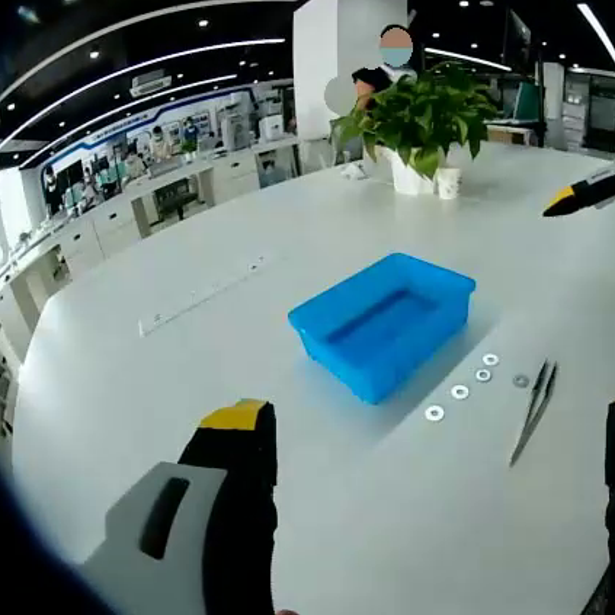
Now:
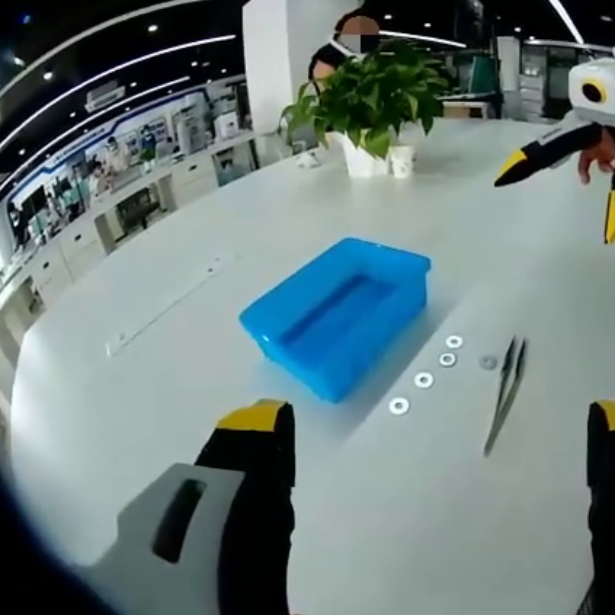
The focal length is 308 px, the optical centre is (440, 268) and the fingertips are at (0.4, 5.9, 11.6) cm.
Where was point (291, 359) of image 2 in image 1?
[334, 360]
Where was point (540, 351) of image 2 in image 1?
[569, 373]
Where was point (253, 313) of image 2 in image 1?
[302, 312]
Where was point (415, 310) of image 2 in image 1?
[456, 326]
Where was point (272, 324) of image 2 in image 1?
[319, 325]
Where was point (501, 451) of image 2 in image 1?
[526, 464]
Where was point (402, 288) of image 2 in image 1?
[445, 305]
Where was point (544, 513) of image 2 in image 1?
[559, 524]
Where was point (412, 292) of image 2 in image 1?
[454, 310]
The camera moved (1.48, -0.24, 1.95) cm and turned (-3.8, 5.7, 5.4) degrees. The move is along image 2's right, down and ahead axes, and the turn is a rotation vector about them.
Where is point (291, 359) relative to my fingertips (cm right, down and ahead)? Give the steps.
In image 1: (334, 360)
Lens distortion: too large to triangulate
Depth ≈ 20.8 cm
Right of the camera ≈ -11.3 cm
Down from the camera ≈ 7.0 cm
Offset = (right, down, depth) - fingertips = (-11.3, 7.0, 20.8) - (0.4, 5.9, 11.6) = (-11.7, 1.1, 9.2) cm
Between the fingers? no
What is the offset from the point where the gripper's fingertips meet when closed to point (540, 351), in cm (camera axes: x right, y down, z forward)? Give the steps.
In image 1: (569, 373)
Lens distortion: too large to triangulate
Depth ≈ 26.9 cm
Right of the camera ≈ 9.3 cm
Down from the camera ≈ 7.7 cm
Offset = (right, down, depth) - fingertips = (9.3, 7.7, 26.9) - (0.4, 5.9, 11.6) = (8.9, 1.8, 15.3) cm
Between the fingers? no
